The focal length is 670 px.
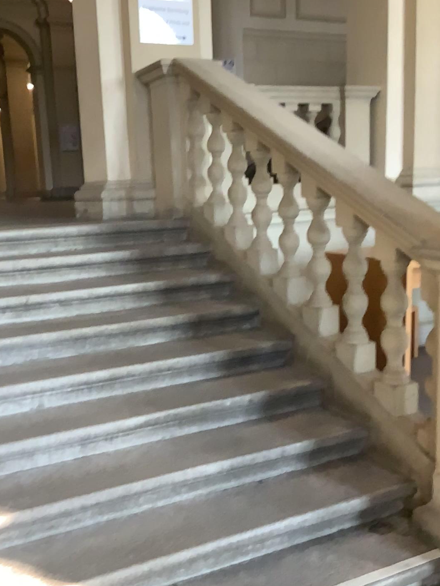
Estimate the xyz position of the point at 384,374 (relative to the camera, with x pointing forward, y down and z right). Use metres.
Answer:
(3.02, 0.36, 0.73)

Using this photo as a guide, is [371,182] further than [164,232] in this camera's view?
No

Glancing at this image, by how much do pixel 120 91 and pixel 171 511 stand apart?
10.9 feet

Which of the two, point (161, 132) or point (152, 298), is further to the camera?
point (161, 132)

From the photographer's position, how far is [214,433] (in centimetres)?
298

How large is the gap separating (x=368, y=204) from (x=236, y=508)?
1402 mm

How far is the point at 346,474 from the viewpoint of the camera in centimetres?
291

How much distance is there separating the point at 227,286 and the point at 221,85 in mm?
1170

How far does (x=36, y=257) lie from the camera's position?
153 inches

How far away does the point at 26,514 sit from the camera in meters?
2.43

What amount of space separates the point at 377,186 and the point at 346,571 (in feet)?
5.25

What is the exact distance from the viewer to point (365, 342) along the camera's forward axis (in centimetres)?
310

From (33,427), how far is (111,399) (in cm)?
39

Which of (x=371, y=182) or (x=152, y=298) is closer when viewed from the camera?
(x=371, y=182)

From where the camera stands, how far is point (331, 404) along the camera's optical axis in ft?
10.8

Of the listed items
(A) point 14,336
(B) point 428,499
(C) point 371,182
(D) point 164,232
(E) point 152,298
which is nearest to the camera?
(B) point 428,499

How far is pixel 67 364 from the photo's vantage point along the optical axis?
3.16m

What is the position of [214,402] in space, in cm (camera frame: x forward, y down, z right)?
(316, 52, -2)

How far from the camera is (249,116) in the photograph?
143 inches

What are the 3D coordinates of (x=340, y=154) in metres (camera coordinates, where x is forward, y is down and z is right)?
(3.23, -0.66, 0.57)

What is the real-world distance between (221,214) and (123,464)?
1997 mm

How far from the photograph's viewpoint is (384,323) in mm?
2997

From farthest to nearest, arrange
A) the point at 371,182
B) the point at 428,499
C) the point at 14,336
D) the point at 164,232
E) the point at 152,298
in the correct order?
the point at 164,232, the point at 152,298, the point at 14,336, the point at 371,182, the point at 428,499
